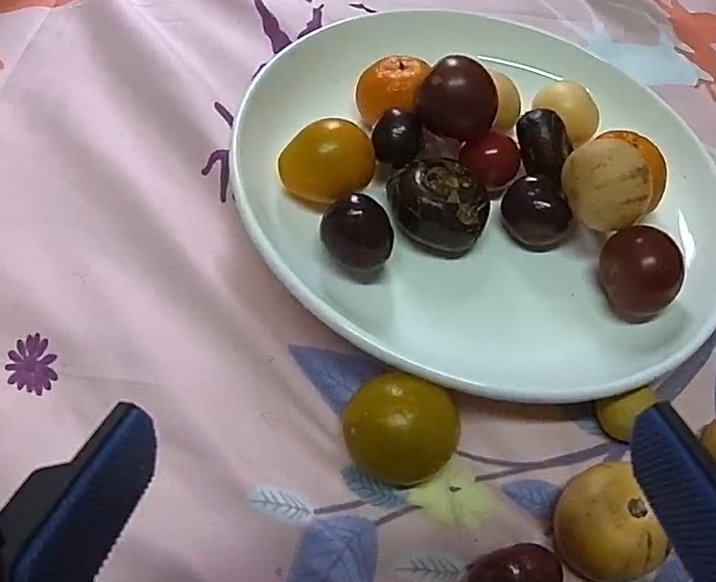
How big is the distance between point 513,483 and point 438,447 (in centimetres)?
4.4

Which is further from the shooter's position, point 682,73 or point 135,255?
point 682,73

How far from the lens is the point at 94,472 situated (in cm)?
9.2

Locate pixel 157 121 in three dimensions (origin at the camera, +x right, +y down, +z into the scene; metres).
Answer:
(-0.112, -0.091, 0.304)

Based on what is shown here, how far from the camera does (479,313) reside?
249 mm

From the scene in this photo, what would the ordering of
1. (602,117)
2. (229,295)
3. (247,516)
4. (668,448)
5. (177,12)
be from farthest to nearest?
(177,12) > (602,117) > (229,295) > (247,516) > (668,448)

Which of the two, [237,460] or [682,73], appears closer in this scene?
[237,460]

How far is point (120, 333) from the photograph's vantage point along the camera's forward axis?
0.233 metres

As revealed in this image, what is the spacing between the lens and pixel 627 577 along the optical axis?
0.172m

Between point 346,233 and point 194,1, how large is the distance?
0.267 meters

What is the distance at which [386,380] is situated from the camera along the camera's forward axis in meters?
0.200

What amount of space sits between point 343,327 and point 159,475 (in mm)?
88

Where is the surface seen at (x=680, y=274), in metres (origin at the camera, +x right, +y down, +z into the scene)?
(0.141, -0.005, 0.233)

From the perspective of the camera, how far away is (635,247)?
0.234 metres

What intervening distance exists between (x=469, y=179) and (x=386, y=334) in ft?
0.269

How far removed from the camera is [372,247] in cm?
23.4

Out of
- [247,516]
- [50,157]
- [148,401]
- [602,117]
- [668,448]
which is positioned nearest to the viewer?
[668,448]

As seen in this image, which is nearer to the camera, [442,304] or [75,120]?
[442,304]

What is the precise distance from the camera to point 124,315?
23.8 cm

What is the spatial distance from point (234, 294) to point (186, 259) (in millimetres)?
29

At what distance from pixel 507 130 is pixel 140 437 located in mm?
255

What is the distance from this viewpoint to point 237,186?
0.236m

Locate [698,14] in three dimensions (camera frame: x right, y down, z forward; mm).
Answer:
(319, -254, 442)
